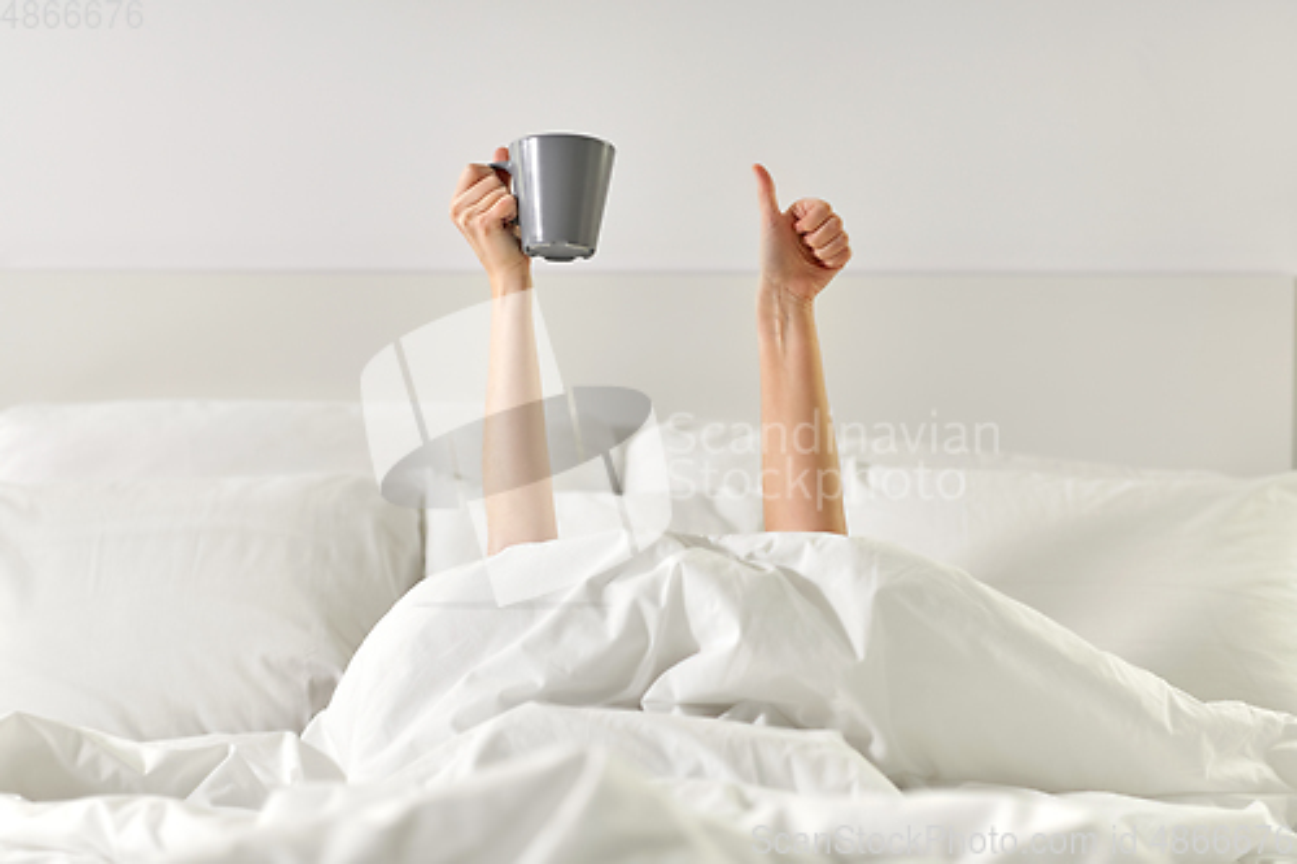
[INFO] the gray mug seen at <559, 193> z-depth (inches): 49.4
